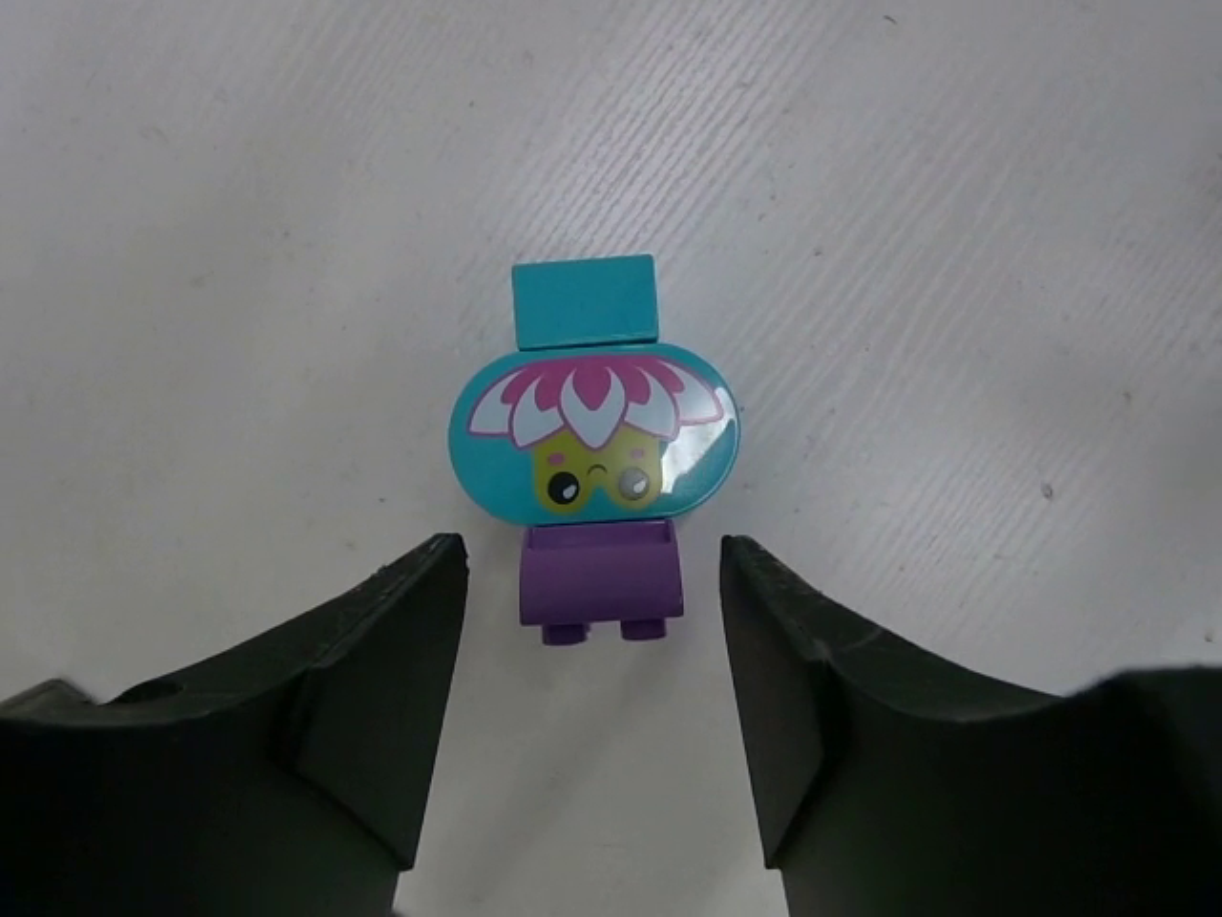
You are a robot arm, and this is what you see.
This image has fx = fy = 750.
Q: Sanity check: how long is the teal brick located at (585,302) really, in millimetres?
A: 31 millimetres
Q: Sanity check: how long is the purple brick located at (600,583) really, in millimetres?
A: 31 millimetres
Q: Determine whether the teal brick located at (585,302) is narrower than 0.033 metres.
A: Yes
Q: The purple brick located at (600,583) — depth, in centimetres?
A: 14.6 centimetres
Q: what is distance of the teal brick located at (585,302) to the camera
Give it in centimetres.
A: 16.4 centimetres
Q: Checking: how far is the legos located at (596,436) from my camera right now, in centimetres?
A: 16.0 centimetres
